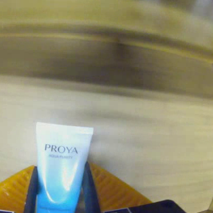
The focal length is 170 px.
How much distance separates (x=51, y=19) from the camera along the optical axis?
0.11m

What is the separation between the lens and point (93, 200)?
0.09 metres

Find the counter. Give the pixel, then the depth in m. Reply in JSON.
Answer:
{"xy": [85, 1], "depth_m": 0.125}

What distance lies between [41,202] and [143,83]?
0.21 m

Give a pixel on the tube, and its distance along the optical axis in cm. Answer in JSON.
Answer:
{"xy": [60, 179], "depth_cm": 12.5}

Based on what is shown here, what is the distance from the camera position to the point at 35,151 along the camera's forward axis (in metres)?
0.18

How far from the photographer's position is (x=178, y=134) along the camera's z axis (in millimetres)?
223

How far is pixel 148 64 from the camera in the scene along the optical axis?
258 millimetres

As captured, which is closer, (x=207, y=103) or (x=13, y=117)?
(x=13, y=117)

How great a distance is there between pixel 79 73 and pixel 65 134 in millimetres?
127

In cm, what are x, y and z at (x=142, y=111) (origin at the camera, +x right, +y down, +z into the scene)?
(4.9, 0.7, 22.6)

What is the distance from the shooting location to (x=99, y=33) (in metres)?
0.12

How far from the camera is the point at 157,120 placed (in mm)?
225

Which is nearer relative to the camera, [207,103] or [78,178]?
[78,178]

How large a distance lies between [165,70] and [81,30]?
0.18 m

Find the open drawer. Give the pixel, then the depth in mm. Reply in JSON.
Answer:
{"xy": [69, 118], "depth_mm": 207}

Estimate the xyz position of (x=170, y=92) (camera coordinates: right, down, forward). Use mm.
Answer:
(99, -23, 245)

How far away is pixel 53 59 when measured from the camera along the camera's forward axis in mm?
234

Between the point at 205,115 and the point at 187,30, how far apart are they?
0.17 m
